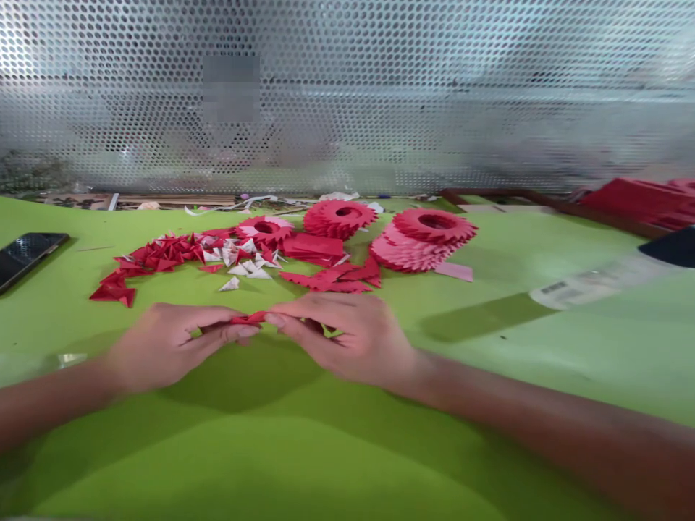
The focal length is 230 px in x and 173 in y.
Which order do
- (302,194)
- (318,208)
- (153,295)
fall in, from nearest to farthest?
(153,295) < (318,208) < (302,194)

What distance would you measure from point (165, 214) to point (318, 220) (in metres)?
0.302

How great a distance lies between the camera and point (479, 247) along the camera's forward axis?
1.736 feet

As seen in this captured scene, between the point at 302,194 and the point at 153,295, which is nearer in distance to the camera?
the point at 153,295

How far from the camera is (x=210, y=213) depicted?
403 millimetres

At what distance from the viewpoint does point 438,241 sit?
1.196 ft

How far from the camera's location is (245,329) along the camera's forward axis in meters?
0.173

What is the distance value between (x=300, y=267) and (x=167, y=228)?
0.267 meters

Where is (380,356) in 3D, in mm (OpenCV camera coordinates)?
(19, 87, 183)

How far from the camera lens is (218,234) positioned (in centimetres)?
33.9

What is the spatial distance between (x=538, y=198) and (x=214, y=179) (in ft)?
2.682

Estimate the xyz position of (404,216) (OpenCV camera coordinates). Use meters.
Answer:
(0.071, -0.083, 0.386)

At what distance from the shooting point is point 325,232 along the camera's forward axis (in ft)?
1.344

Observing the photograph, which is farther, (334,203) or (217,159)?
(217,159)

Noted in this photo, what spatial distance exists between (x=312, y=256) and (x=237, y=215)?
0.205 meters

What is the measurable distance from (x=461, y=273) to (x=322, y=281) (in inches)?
8.74

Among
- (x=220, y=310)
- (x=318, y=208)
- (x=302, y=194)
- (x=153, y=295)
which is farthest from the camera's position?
(x=302, y=194)

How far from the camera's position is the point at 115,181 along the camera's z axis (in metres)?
0.362

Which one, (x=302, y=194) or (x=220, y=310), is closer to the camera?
(x=220, y=310)

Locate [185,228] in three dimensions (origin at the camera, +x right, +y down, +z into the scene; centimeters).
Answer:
(-28.5, -8.0, 34.9)

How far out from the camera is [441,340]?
325mm

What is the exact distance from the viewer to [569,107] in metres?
1.355

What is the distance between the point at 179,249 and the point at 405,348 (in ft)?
1.025
